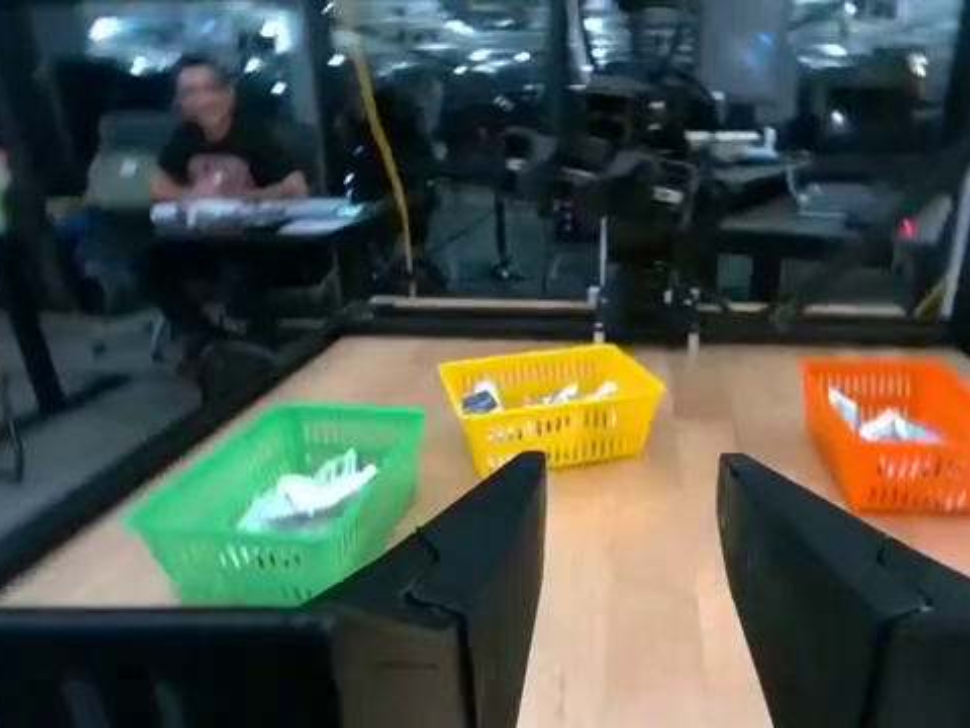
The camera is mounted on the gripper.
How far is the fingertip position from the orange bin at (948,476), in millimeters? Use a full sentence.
Right now, the orange bin at (948,476) is 380 millimeters from the gripper tips.
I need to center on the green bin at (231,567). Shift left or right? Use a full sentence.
To bring the tool in line with the green bin at (231,567), nudge it left.
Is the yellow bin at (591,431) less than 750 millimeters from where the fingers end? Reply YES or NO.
YES.
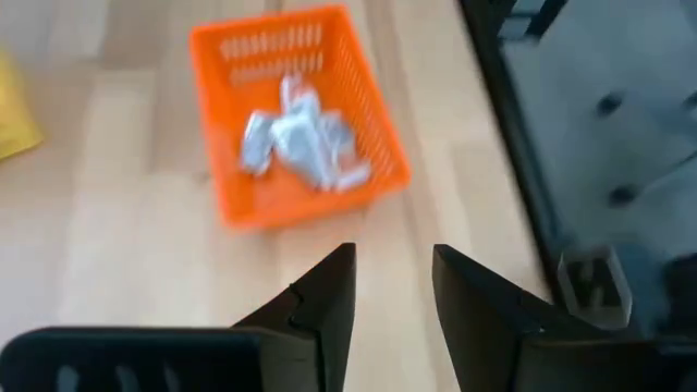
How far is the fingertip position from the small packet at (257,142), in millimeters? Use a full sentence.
Right now, the small packet at (257,142) is 185 millimeters from the gripper tips.
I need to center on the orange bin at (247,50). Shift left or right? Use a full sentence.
To bring the tool in line with the orange bin at (247,50), nudge it left.
